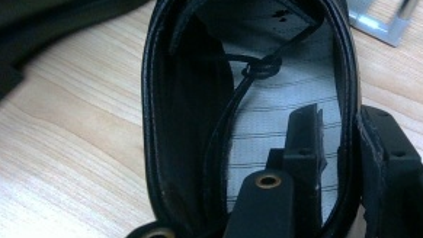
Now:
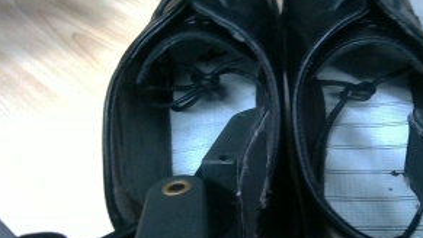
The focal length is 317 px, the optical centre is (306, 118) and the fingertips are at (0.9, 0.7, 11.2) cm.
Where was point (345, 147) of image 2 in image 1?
[254, 135]
